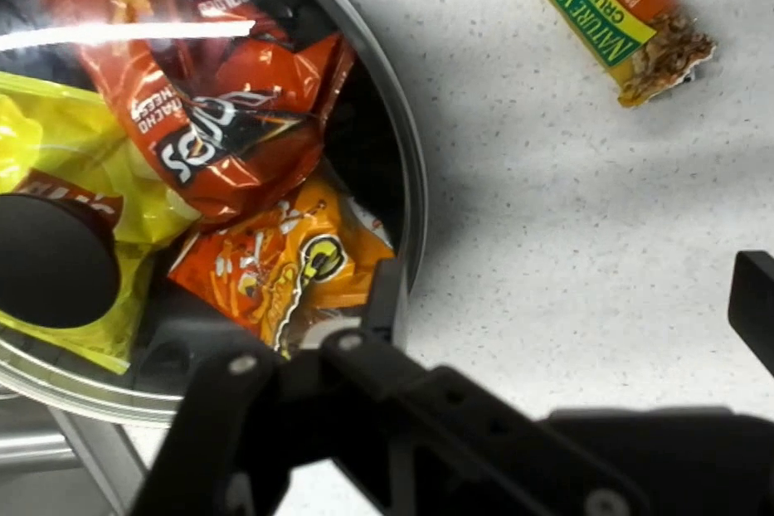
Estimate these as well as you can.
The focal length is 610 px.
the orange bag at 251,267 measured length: 0.09 m
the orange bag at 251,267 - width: 0.06 m
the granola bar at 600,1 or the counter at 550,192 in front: the granola bar
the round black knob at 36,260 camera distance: 0.23 m
